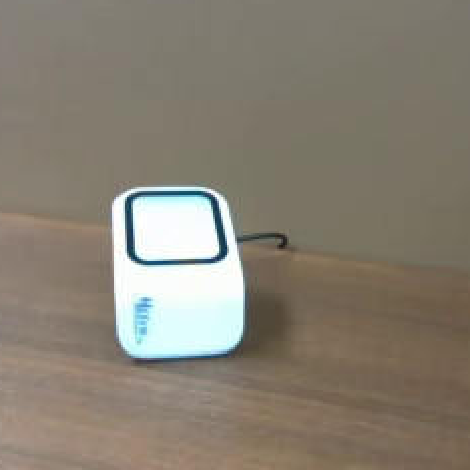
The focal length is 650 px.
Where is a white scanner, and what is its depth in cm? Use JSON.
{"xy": [179, 272], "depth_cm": 44.8}
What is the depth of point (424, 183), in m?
0.59
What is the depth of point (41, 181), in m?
0.68
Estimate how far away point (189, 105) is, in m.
0.61
